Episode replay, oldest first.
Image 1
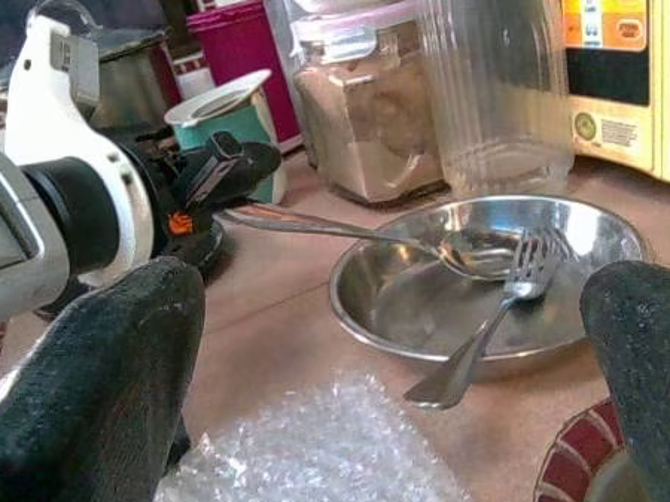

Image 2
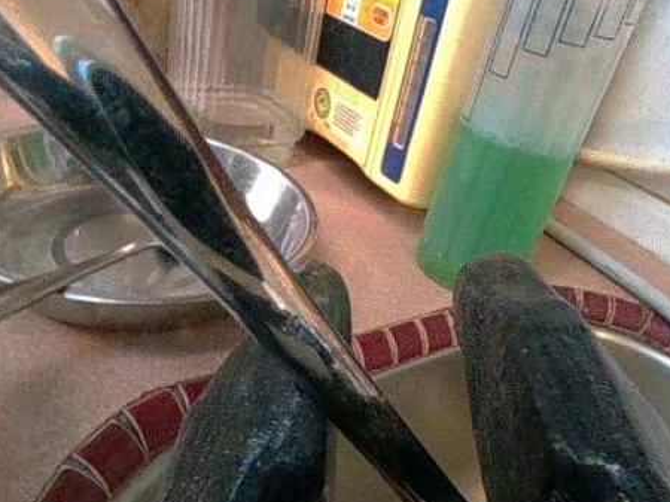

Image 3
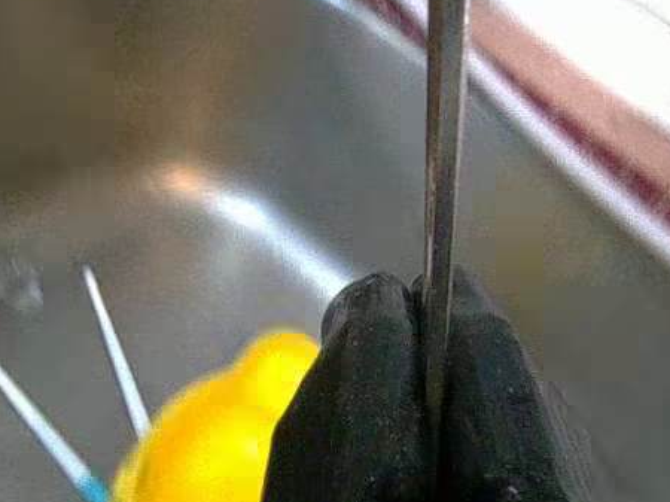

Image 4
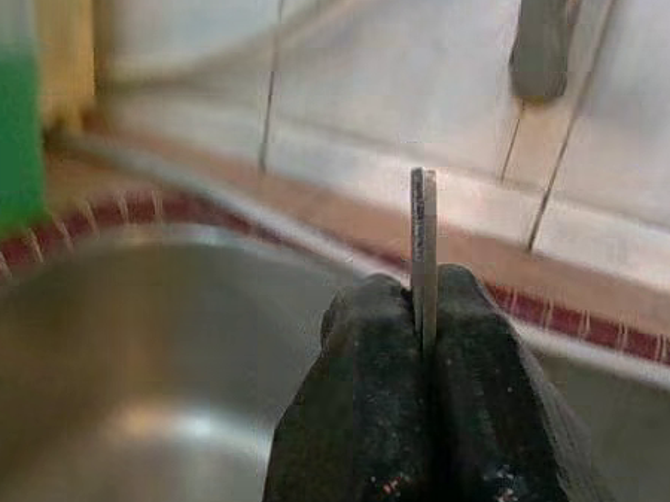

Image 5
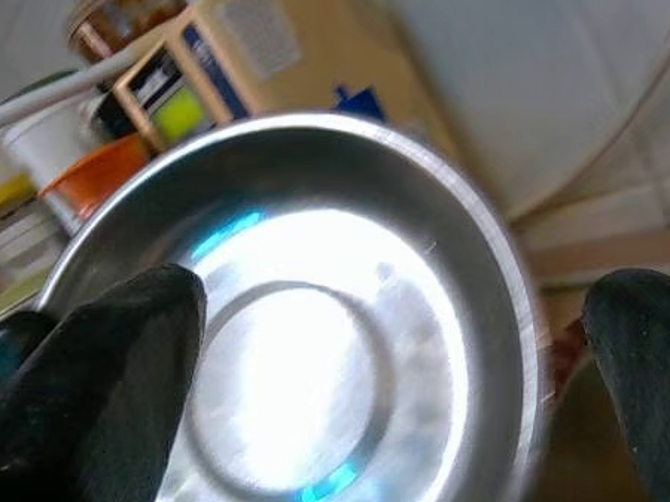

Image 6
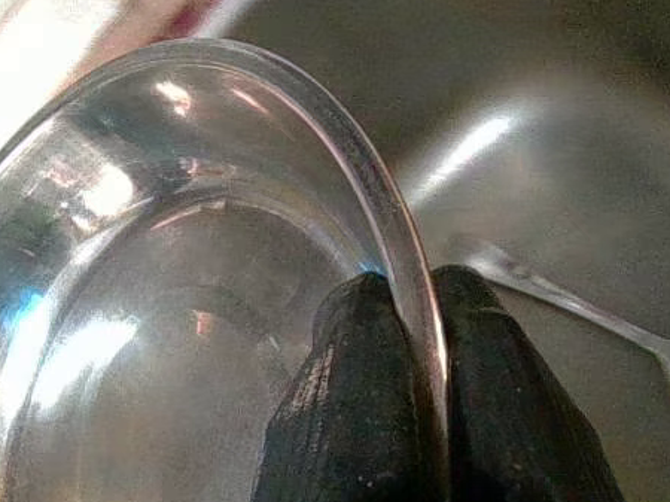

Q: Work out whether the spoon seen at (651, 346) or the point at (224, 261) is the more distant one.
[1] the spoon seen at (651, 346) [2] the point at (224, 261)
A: [1] the spoon seen at (651, 346)
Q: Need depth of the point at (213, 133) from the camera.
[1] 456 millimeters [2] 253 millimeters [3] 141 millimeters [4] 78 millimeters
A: [3] 141 millimeters
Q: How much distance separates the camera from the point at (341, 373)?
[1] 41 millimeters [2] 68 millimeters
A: [2] 68 millimeters
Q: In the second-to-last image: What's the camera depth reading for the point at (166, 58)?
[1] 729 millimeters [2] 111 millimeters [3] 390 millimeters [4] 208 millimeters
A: [3] 390 millimeters
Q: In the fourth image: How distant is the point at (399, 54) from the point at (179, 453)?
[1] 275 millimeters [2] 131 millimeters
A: [1] 275 millimeters
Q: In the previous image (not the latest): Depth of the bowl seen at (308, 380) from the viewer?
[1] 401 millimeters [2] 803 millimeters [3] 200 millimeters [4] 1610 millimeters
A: [3] 200 millimeters
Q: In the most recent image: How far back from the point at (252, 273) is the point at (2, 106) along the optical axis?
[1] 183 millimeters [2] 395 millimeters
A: [1] 183 millimeters
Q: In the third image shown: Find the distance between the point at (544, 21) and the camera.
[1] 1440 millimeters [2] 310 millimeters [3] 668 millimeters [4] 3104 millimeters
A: [2] 310 millimeters
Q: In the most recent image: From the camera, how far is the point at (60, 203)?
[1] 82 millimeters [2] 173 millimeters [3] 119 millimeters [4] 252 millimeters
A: [2] 173 millimeters
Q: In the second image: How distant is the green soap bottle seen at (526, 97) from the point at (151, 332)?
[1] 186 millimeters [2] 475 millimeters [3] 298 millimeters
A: [1] 186 millimeters
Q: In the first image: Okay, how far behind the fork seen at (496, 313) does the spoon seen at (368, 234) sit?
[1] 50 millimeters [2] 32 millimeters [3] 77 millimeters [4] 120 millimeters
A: [1] 50 millimeters
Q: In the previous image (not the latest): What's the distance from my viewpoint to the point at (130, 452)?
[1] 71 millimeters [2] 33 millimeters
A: [1] 71 millimeters
